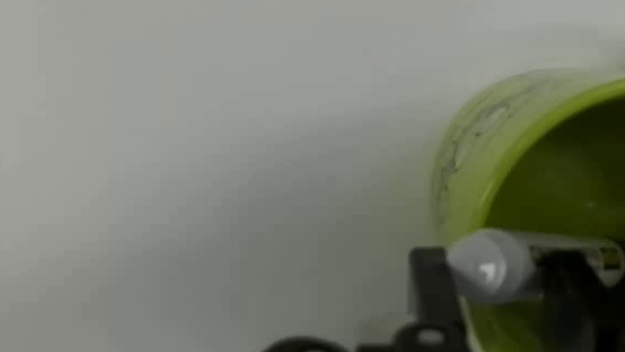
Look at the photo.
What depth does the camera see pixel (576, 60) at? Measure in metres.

0.266

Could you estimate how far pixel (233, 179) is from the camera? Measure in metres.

0.279

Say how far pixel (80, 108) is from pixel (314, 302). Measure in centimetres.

10.4

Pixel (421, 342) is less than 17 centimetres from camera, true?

yes

